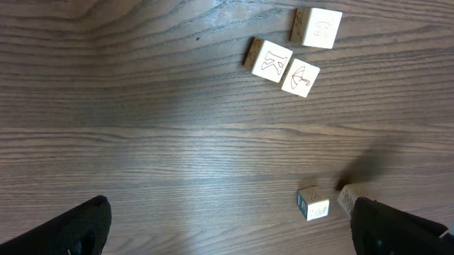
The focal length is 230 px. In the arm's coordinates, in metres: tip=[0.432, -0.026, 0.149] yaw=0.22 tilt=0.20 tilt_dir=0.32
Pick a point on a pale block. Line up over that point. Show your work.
Pale block: at (317, 21)
Going straight down, the gripper lands at: (196, 97)
Gap right in the picture ≈ 0.102 m
Gap up in the picture ≈ 0.071 m
Picture right, in the arm's axes = (cos(yaw), sin(yaw)) = (cos(0.22), sin(0.22)) = (0.976, 0.218)
Picture up, in the arm's axes = (-sin(yaw), cos(yaw)) = (-0.218, 0.976)
Move = gap right × picture right + gap up × picture up = 0.102 × (0.976, 0.218) + 0.071 × (-0.218, 0.976) = (0.084, 0.092) m
Goal = tip + move = (0.432, -0.026) + (0.084, 0.092) = (0.516, 0.066) m
Length of the move = √(0.084² + 0.092²) = 0.125 m
Lined up to begin with (within 0.02 m)? 0.125 ≥ 0.02, so no
